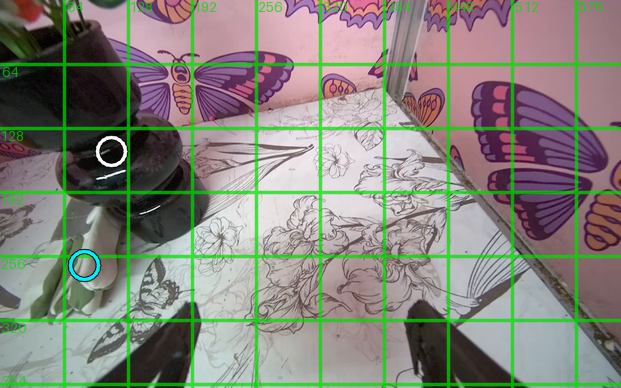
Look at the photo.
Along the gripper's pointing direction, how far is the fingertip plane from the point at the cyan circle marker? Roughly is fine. 7 centimeters from the fingertips.
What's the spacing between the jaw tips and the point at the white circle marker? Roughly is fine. 20 centimeters in a straight line.
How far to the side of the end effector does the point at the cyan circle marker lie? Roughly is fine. Just about 19 centimeters to the left.
